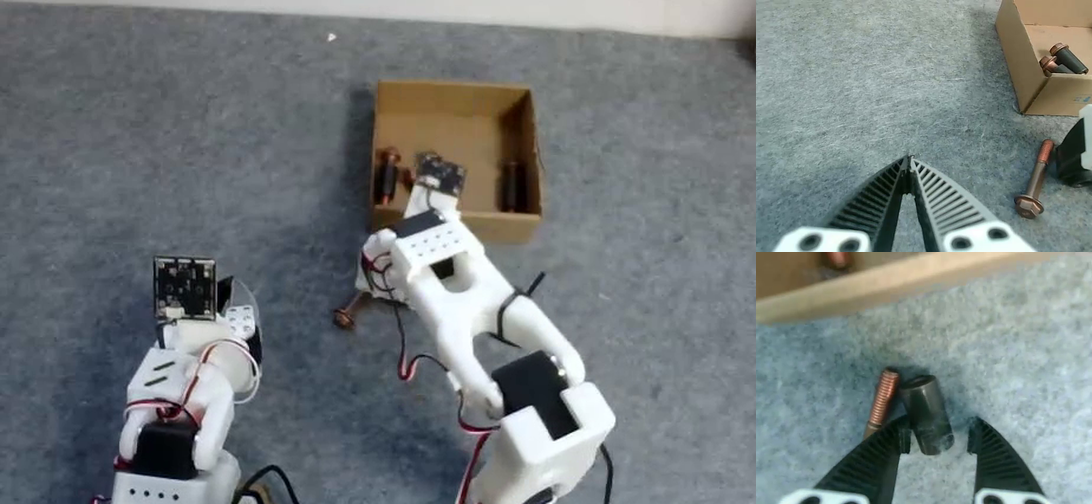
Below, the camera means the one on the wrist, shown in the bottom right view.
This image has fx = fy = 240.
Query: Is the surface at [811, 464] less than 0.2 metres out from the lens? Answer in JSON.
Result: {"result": true}
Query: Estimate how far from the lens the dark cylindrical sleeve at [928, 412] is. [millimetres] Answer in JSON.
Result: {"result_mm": 110}
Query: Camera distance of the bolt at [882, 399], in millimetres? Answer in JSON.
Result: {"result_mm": 116}
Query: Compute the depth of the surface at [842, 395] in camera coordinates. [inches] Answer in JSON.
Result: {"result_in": 5}
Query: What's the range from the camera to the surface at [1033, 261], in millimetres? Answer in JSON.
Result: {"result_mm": 92}
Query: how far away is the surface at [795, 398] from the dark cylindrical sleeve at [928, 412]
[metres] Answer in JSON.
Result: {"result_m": 0.07}
